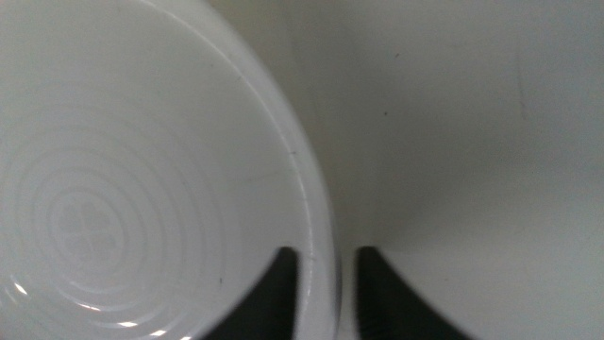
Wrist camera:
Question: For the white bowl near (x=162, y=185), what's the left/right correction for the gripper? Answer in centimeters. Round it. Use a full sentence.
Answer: The side-to-side move that centers the gripper on the white bowl near (x=162, y=185) is 5 centimeters to the left.

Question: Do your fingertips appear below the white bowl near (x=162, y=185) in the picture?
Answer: Yes.

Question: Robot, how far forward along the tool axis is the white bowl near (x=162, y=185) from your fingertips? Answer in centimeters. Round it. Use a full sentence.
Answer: Along where the gripper points, the separation between its tips and the white bowl near (x=162, y=185) is 2 centimeters.

